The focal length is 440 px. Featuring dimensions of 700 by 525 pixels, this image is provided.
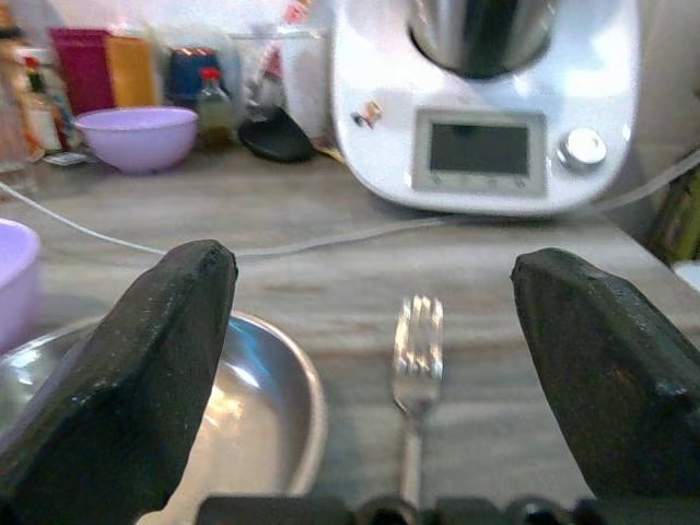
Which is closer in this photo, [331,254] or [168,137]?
[331,254]

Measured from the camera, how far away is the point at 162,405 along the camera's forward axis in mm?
65

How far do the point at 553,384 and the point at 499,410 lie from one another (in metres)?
0.13

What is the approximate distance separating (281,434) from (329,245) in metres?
0.21

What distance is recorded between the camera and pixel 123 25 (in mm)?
568

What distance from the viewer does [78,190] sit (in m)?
0.47

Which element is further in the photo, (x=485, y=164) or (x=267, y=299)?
(x=485, y=164)

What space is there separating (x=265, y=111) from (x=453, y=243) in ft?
1.11

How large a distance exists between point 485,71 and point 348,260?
22.9 centimetres

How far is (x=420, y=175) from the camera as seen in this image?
40.1 cm

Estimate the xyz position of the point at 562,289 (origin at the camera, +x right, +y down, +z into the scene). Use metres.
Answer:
(0.040, 0.006, 0.083)

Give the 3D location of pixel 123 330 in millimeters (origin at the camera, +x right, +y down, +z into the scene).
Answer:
(-32, 11, 64)

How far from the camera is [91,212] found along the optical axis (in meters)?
0.42

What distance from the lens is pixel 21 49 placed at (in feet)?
1.85

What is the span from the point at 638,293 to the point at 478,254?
28.6 centimetres

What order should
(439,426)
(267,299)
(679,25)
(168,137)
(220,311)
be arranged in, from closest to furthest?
(220,311)
(439,426)
(267,299)
(168,137)
(679,25)

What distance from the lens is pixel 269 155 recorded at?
57.6 cm

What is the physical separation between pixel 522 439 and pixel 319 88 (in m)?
0.52

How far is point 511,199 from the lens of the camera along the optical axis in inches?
15.22

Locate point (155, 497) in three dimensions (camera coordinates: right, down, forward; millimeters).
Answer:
(-29, 37, 67)

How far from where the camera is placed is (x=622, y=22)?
42.0 centimetres

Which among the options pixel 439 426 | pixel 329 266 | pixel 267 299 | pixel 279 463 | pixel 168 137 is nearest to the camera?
pixel 279 463

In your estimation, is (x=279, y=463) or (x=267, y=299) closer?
(x=279, y=463)
